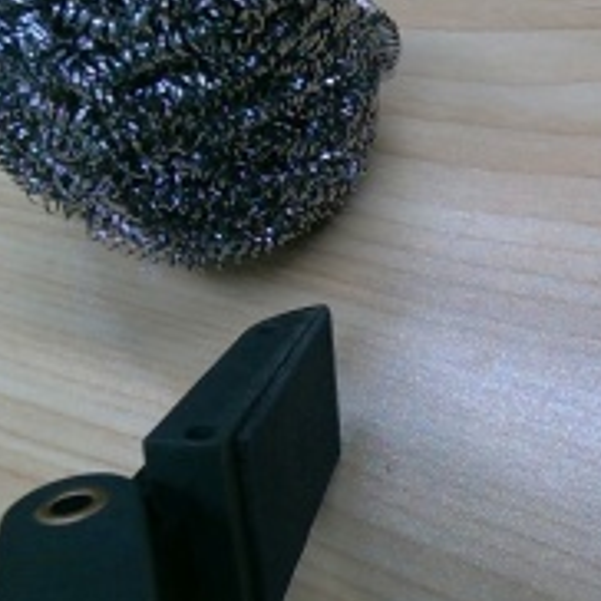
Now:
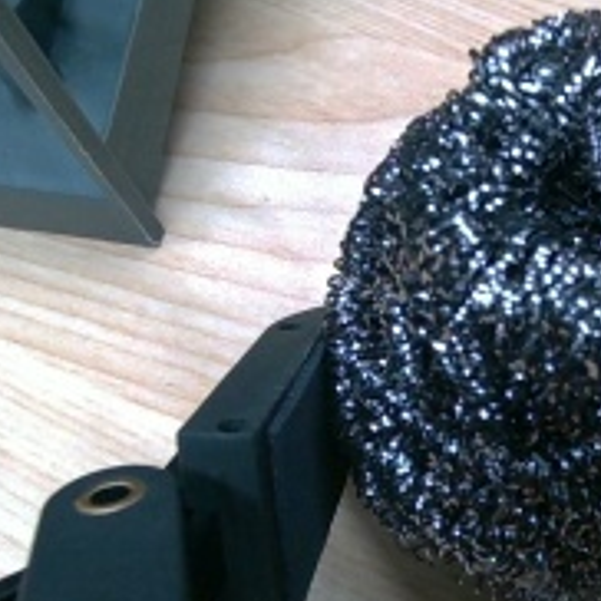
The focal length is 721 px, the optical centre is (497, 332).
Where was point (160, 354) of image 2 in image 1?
out of view
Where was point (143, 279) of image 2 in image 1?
out of view
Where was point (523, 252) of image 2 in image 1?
out of view
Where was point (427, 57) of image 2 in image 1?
out of view
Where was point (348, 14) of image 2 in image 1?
out of view
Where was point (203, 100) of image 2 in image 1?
out of view
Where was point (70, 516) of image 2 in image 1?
on the gripper
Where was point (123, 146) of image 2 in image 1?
out of view
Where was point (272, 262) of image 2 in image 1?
out of view
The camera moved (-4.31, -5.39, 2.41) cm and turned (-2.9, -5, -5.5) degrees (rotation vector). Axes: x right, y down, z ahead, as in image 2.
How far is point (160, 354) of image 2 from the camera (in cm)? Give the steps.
In image 1: out of view, so can't triangulate
Estimated depth ≈ 11.8 cm
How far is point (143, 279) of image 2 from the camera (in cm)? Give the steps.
In image 1: out of view, so can't triangulate
Estimated depth ≈ 12.4 cm
